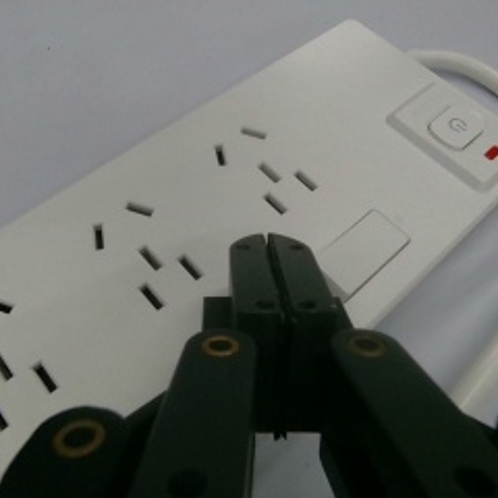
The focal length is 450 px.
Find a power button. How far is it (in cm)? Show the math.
Location: (457, 127)
Edge pixels: (444, 112), (472, 140)
Size in the image = √((472 − 444)² + (140 − 112)²) = 40 px
True size ≈ 1.3 cm
Distance from the camera = focal length × true size / size in the image = 450 × 1.3 / 40 = 14.6 cm
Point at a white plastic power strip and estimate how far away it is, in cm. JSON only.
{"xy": [343, 154], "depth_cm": 13.9}
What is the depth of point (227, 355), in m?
0.070
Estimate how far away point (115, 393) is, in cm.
10.5
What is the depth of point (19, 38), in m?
0.196
